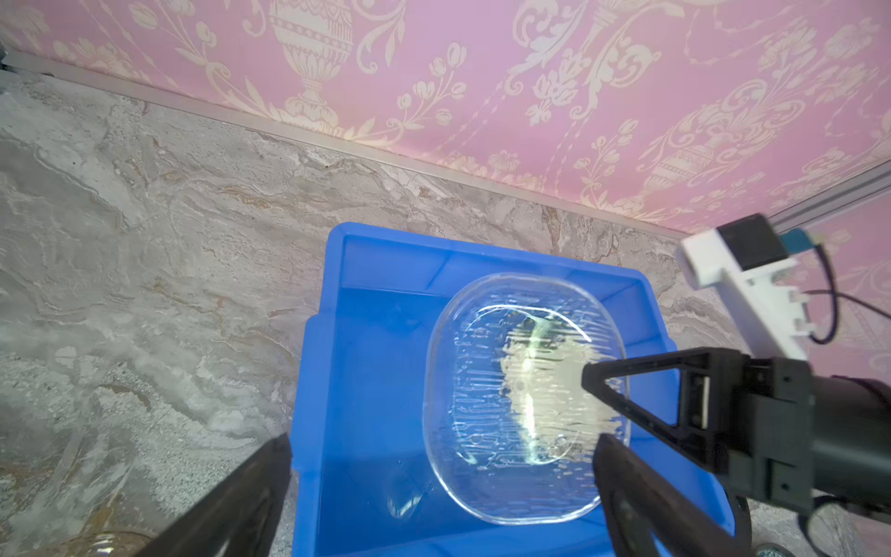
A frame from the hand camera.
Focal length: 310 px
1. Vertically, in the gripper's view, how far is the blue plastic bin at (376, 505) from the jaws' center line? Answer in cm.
Shift 19.5 cm down to line up.
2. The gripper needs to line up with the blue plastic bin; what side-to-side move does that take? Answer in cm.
5.6 cm left to line up with the blue plastic bin.
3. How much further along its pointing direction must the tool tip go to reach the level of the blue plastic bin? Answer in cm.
9.0 cm or so.
